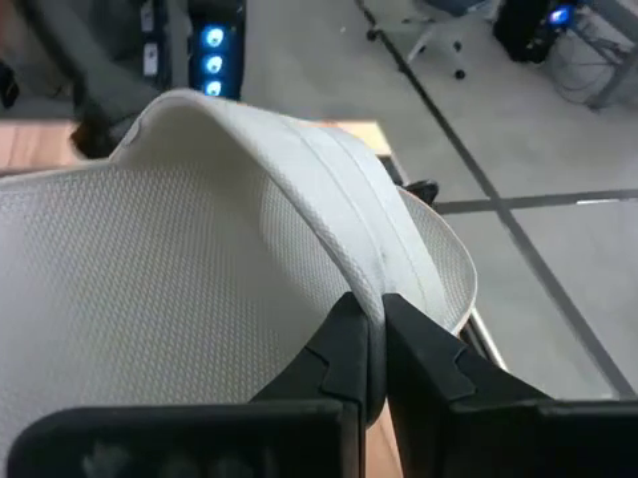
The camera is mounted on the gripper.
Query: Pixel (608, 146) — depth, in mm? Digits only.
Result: 2575
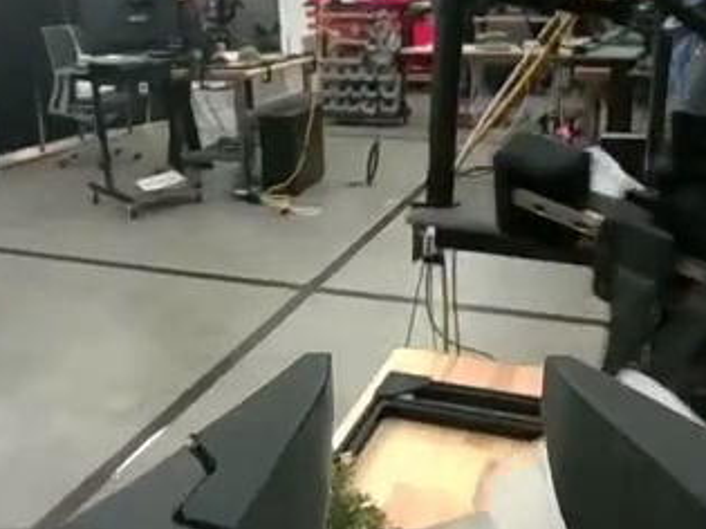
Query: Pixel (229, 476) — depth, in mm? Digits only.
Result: 68
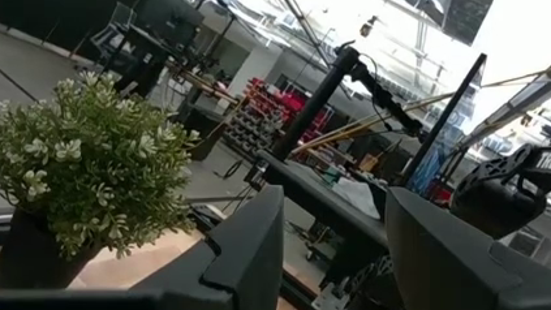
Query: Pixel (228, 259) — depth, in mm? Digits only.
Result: 68
